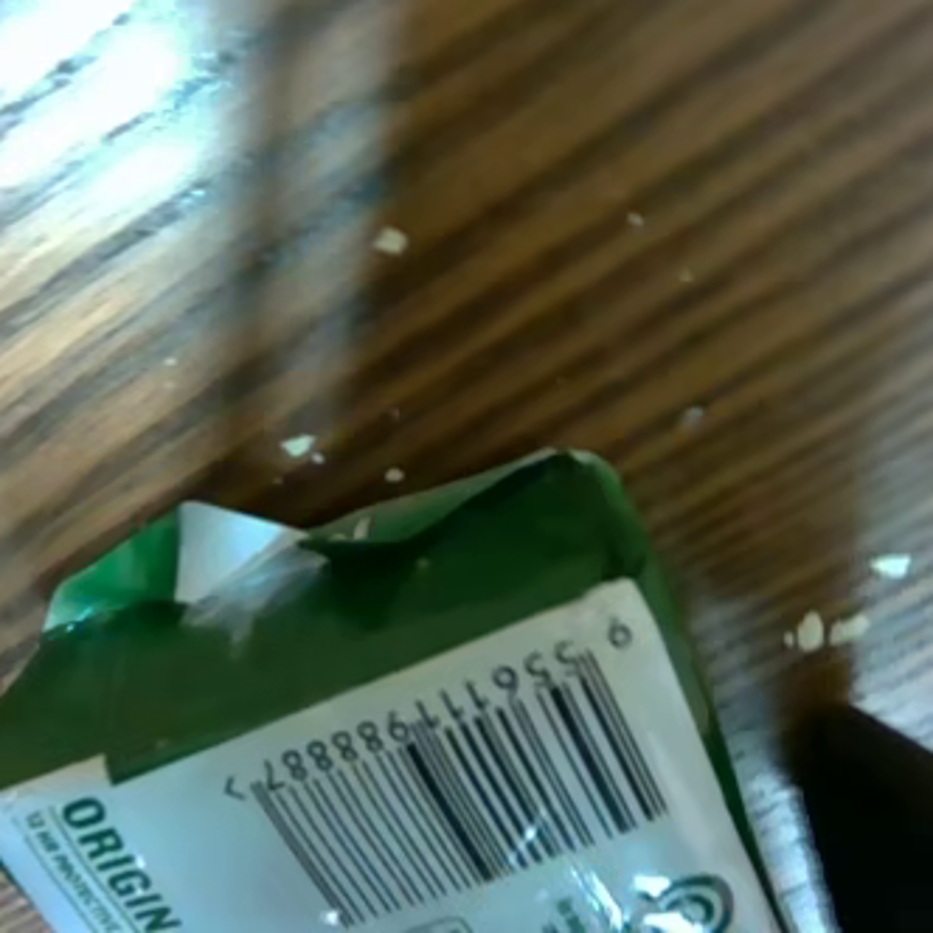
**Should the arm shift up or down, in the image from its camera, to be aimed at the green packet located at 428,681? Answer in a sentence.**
Seen from the hand camera, aiming at the green packet located at 428,681 calls for a shift up.

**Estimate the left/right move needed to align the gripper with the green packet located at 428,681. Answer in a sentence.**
With respect to the gripper tips, the lateral displacement of the green packet located at 428,681 is 0.003 m to the right.

